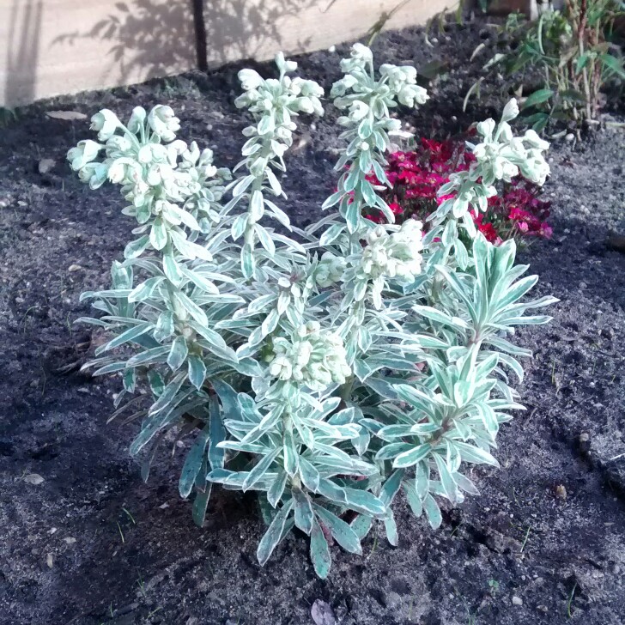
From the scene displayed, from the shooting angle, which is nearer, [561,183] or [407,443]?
[407,443]

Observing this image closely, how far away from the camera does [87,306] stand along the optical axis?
124 inches

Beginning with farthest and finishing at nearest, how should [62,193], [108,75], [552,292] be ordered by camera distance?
[108,75] → [62,193] → [552,292]

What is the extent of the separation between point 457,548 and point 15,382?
181cm

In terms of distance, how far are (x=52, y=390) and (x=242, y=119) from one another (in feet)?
7.84

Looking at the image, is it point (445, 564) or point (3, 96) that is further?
point (3, 96)

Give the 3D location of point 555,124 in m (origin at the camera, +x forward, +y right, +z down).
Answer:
(4.55, 1.61, -1.25)

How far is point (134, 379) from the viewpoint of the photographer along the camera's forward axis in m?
1.97

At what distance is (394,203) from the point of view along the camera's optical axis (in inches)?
121

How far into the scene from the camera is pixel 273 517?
6.30 ft

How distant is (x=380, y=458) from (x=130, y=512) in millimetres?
932

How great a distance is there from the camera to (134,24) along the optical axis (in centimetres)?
447

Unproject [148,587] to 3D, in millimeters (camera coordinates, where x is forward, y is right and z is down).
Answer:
(2029, -484, 815)

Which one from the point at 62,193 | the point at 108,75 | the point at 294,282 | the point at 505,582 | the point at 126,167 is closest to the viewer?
the point at 126,167

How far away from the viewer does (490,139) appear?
5.52ft

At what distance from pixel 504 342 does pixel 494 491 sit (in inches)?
27.3

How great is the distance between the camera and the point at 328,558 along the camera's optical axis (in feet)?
6.09

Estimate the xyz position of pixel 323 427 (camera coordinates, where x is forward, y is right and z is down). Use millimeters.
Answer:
(1624, 25, 274)

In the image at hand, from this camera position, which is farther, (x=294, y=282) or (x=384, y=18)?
(x=384, y=18)

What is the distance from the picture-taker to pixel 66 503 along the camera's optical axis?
7.54 feet

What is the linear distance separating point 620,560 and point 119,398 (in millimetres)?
1621

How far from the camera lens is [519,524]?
2252mm

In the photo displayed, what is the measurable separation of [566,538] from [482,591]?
365 mm
